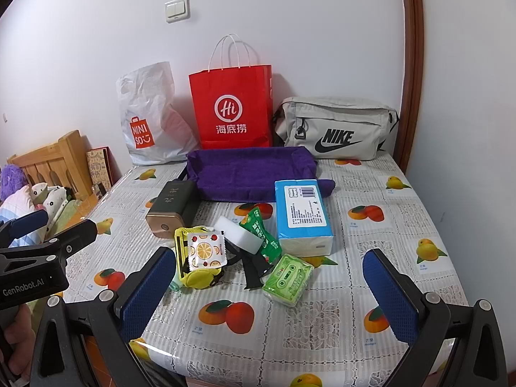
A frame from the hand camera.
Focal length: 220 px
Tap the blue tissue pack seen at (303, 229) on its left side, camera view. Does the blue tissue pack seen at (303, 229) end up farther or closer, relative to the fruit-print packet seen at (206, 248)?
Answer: farther
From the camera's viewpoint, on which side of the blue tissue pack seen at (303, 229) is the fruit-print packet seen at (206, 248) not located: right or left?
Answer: right
